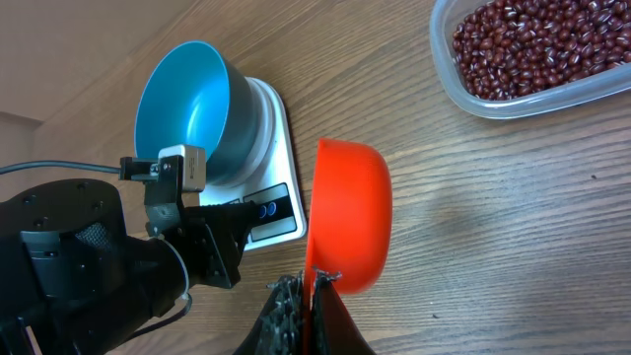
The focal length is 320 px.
- Note to self: check how much farther point [161, 72] is from the camera than point [210, 235].
(A) 0.12 m
(B) 0.22 m
- A
- From the camera, how far is point [324, 33]?
(A) 0.39 m
(B) 0.23 m
- A
- What's the depth to point [604, 148]?
(A) 0.12 m
(B) 0.23 m
(C) 0.43 m
(D) 0.81 m
- B
- How far does point [52, 153] lie from the point of view of this shot?
(A) 0.78 m
(B) 1.71 m
- A
